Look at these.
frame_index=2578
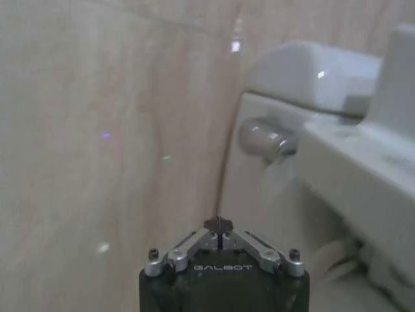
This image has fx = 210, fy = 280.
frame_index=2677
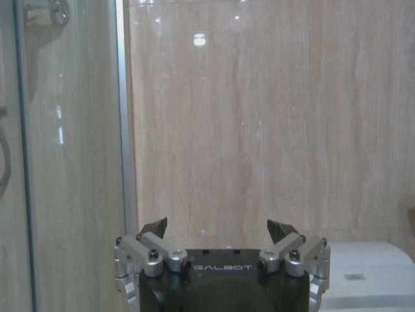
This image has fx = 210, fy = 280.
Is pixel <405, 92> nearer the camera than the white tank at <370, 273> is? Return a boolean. False
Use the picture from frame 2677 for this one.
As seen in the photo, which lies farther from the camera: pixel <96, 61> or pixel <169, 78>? Pixel <169, 78>.
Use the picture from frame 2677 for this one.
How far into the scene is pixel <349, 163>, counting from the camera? 72.0 centimetres.
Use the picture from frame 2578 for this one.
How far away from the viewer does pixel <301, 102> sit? 24.4 centimetres.
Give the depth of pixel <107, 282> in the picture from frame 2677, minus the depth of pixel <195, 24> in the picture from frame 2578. 30.7 centimetres.
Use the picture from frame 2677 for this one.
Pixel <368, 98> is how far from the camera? 71.0 centimetres.
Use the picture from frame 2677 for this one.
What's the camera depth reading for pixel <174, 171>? 72.6 centimetres.
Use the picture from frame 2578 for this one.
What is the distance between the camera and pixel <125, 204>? 32.7 centimetres.
